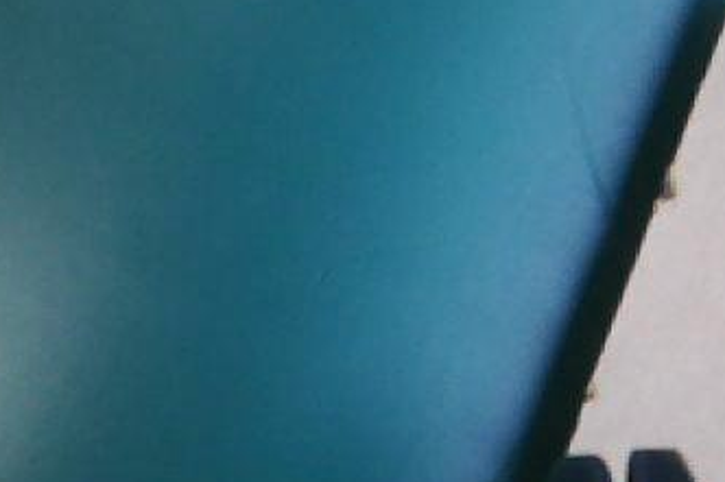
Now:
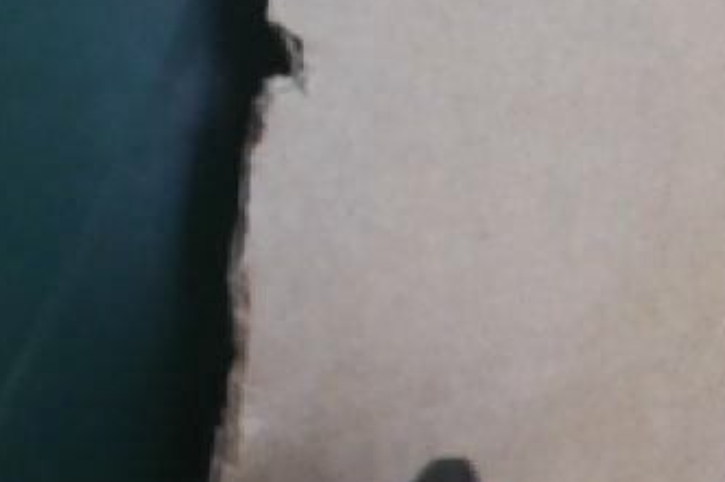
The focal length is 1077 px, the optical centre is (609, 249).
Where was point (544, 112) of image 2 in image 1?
out of view
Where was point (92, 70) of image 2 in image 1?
out of view
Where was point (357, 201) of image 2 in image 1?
out of view
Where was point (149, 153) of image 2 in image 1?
out of view
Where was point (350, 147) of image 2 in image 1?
out of view
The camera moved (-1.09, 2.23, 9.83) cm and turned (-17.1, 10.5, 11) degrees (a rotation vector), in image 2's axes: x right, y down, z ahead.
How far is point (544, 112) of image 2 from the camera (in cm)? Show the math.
Match in image 1: out of view, so can't triangulate
Depth ≈ 16.0 cm
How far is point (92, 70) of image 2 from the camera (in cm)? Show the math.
Match in image 1: out of view, so can't triangulate
Depth ≈ 15.2 cm
